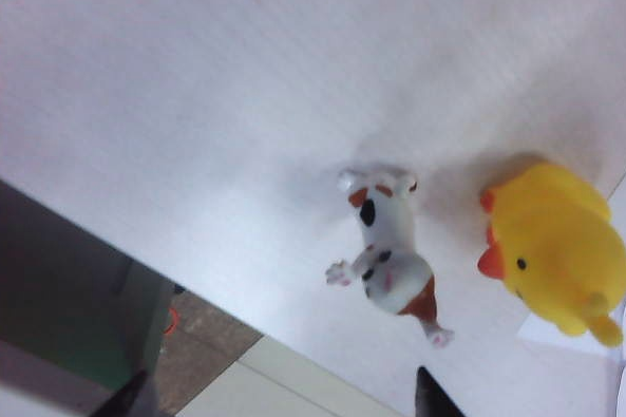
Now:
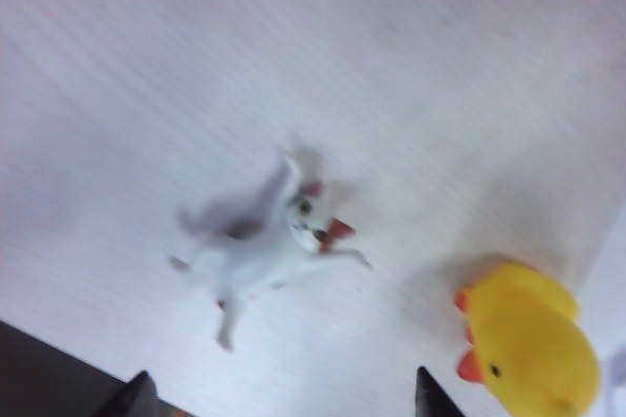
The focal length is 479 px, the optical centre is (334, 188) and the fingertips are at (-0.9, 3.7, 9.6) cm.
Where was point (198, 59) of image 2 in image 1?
out of view
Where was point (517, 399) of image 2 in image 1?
[542, 290]
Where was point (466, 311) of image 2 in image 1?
[491, 210]
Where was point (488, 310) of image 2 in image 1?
[515, 209]
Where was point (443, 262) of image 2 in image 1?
[474, 157]
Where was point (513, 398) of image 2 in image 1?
[538, 289]
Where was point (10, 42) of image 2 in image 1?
out of view
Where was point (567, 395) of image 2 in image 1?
[595, 289]
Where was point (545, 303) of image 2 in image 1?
[577, 203]
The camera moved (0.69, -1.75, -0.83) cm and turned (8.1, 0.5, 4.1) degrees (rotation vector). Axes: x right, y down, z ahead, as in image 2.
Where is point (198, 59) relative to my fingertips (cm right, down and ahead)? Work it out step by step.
In image 1: out of view, so can't triangulate
Estimated depth: about 14.4 cm
Right of the camera = (x - centre x) * depth / focal length = (198 - 334) * 14.4 / 479 = -4.1 cm
Down from the camera = (y - centre y) * depth / focal length = (59 - 188) * 14.4 / 479 = -3.9 cm
Offset = (right, down, depth) - fingertips = (-4.1, -3.9, 14.4) - (-0.9, 3.7, 9.6) = (-3.2, -7.6, 4.8) cm
If I closed now, would that point be between the fingertips? no
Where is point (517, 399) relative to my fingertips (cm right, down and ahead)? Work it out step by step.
In image 1: (542, 290)
Lens distortion: small
With the camera's turn undone = (542, 290) rotated by (-8.1, -0.5, -4.1) degrees = (555, 347)
Parallax in y = 347 - 399 = -52 px
Pixels from centre = 347 - 188 = 159 px
Depth = (focal length * move down - pixels from centre * move ahead) / parallax = (479 * (-1.75) - 159 * (-0.83)) / (-52) = (-838.25 - (-131.97)) / (-52) = -706.28 / (-52) = 13.6 cm
Right of the camera = (x - centre x) * depth / focal length = (517 - 334) * 13.6 / 479 = 5.2 cm
Down from the camera = (y - centre y) * depth / focal length = (399 - 188) * 13.6 / 479 = 6.0 cm
Offset = (right, down, depth) - fingertips = (5.2, 6.0, 13.6) - (-0.9, 3.7, 9.6) = (6.1, 2.3, 4.0) cm
If I closed now, would that point be between the fingertips? no
